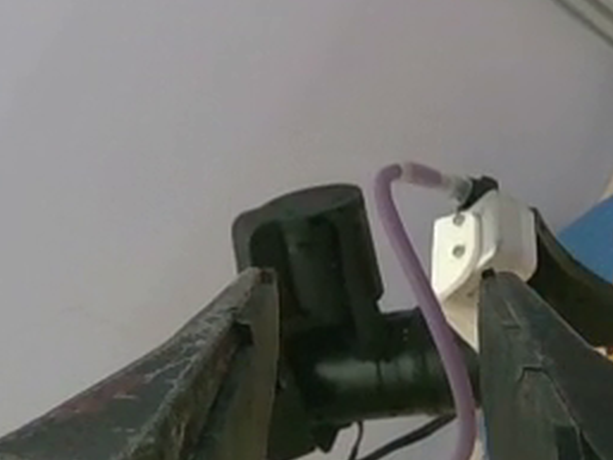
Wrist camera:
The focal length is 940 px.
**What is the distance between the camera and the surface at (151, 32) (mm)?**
About 730 mm.

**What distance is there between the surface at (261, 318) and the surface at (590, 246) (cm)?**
About 67.6 cm.

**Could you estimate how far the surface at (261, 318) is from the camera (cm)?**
About 13.0 cm.

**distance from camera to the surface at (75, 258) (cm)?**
About 75.8 cm.

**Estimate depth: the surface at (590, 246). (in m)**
About 0.762 m.

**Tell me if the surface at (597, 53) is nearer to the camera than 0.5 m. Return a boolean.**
False

